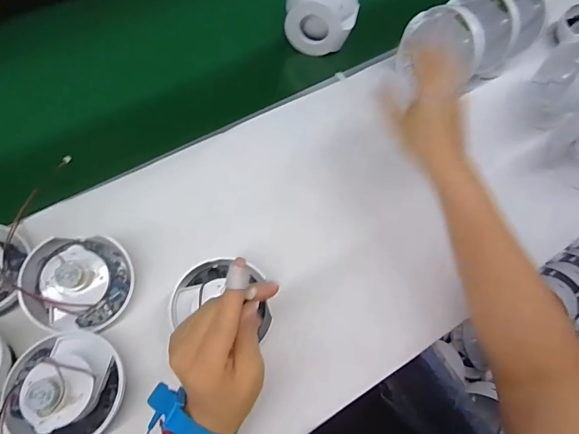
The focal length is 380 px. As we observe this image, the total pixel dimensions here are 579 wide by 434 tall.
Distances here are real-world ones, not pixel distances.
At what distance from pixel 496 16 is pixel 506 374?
1.557 ft

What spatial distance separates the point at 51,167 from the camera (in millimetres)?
862

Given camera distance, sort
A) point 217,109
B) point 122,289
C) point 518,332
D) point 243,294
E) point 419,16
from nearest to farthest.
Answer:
1. point 243,294
2. point 518,332
3. point 122,289
4. point 419,16
5. point 217,109

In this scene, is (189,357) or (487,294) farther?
(487,294)

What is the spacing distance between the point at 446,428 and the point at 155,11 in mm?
965

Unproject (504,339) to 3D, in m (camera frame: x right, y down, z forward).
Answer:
(0.204, 0.116, 0.359)

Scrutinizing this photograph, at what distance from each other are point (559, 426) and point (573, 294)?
52.7cm

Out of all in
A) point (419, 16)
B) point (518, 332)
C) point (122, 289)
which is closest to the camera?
point (518, 332)

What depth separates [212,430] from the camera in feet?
0.96

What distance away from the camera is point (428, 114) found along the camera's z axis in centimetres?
41.2

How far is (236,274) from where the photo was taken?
0.844 feet

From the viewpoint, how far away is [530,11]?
539mm

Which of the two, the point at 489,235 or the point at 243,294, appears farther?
the point at 489,235

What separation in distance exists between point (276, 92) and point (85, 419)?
56.8cm

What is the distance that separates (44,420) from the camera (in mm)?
343

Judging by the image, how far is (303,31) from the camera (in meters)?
0.59

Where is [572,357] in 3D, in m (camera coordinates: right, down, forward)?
(0.242, 0.120, 0.322)

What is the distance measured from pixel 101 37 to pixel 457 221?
775mm

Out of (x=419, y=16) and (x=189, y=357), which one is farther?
(x=419, y=16)

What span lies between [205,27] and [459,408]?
0.91m

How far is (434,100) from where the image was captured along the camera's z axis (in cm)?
40.7

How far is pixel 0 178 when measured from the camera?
2.622ft

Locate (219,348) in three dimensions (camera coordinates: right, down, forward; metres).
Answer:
(-0.047, 0.088, 0.257)
